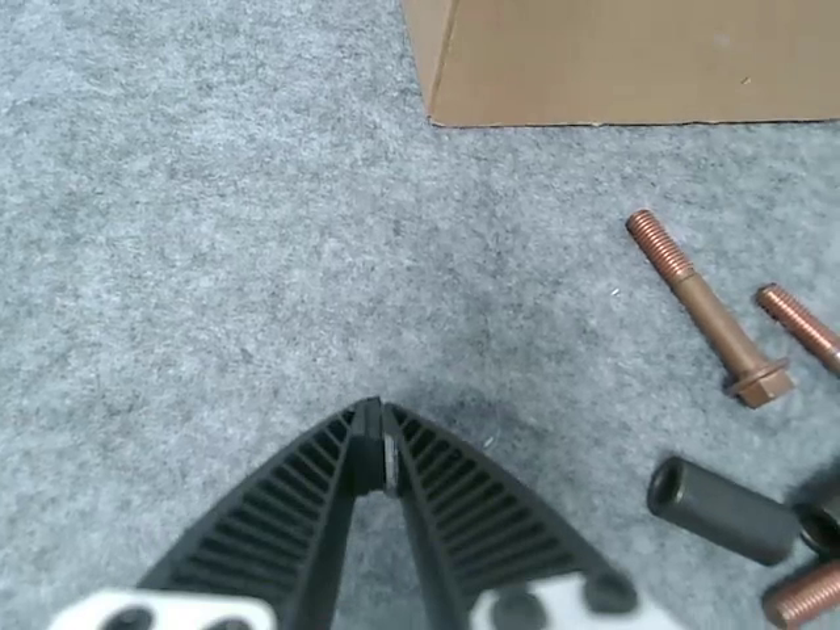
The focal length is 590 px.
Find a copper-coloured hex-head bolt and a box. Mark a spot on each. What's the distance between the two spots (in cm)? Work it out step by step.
Copper-coloured hex-head bolt: at (763, 379), depth ≈ 18.0 cm
Box: at (500, 62), depth ≈ 19.6 cm
Gap across the image ≈ 12.9 cm
Depth gap = 19.6 - 18.0 = 1.6 cm
Distance = sqrt(gap across the image^2 + depth gap^2) = sqrt(12.9^2 + 1.6^2) = 13.0 cm
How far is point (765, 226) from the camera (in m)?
0.225
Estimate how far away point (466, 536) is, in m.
0.089
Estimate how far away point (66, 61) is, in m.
0.204
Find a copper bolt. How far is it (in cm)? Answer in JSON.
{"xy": [811, 596], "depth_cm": 16.1}
